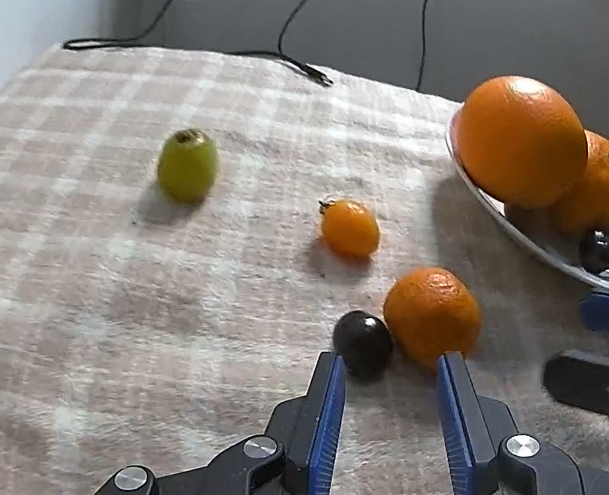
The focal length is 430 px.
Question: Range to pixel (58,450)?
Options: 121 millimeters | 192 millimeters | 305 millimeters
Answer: 121 millimeters

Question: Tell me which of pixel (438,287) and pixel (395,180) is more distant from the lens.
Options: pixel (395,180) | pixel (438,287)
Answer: pixel (395,180)

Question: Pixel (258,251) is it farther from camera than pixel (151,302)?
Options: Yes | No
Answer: Yes

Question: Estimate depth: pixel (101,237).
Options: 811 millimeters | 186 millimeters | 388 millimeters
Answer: 186 millimeters

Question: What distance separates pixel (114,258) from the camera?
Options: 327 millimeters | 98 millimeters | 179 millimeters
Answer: 179 millimeters

